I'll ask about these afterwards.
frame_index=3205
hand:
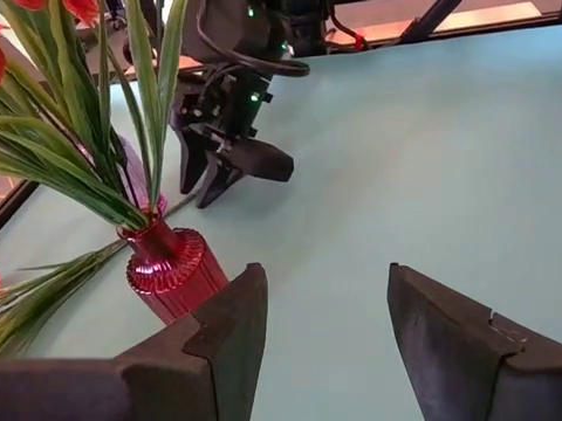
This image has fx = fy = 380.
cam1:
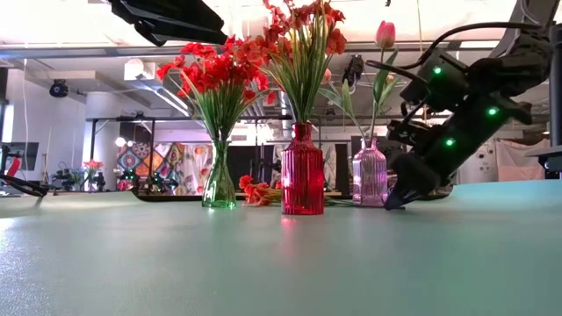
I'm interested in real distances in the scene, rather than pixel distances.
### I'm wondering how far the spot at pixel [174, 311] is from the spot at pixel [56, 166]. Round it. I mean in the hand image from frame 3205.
approximately 0.13 metres

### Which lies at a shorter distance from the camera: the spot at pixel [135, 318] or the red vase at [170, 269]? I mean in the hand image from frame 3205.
the red vase at [170, 269]

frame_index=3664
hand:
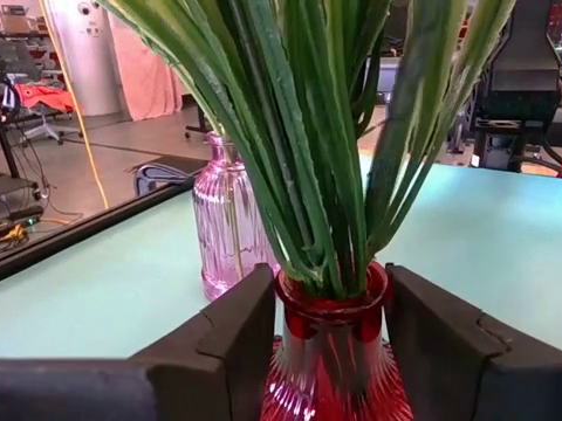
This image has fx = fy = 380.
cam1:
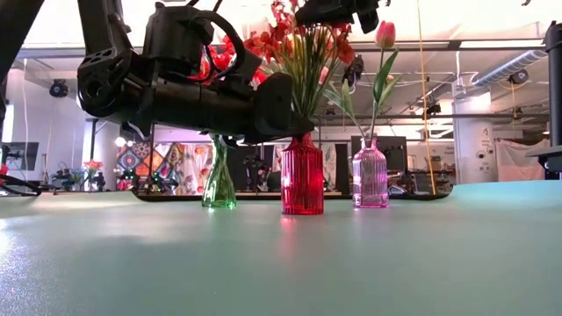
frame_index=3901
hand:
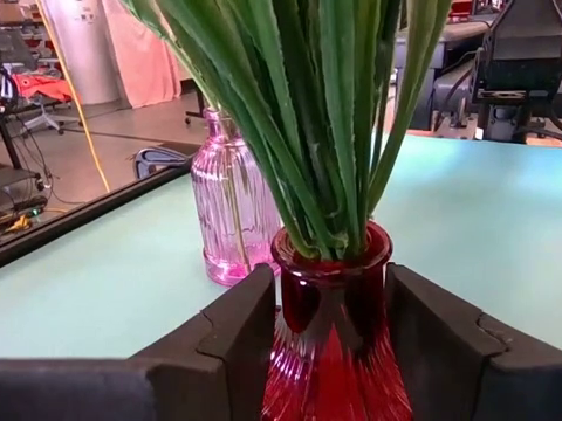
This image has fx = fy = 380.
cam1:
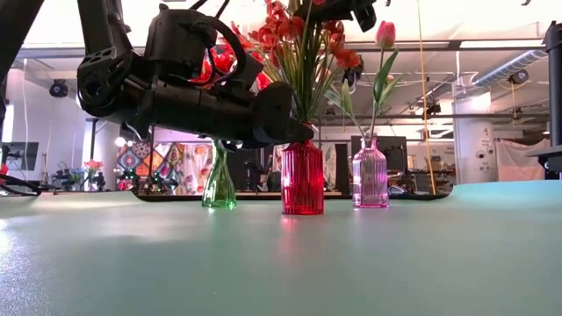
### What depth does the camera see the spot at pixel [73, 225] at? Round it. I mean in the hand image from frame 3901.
approximately 0.38 metres

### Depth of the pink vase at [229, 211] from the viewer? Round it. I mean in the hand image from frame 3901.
approximately 0.26 metres

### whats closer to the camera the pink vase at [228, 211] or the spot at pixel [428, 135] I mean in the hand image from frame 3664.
the spot at pixel [428, 135]

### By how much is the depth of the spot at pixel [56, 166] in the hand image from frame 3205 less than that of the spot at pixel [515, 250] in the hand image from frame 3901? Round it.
0.10 metres

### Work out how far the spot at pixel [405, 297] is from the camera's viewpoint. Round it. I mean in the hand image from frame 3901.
approximately 0.08 metres

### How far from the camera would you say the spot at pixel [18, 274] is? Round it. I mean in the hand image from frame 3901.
approximately 0.32 metres

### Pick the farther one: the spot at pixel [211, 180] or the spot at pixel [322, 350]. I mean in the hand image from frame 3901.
the spot at pixel [211, 180]

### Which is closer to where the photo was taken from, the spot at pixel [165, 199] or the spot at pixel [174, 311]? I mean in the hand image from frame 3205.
the spot at pixel [174, 311]

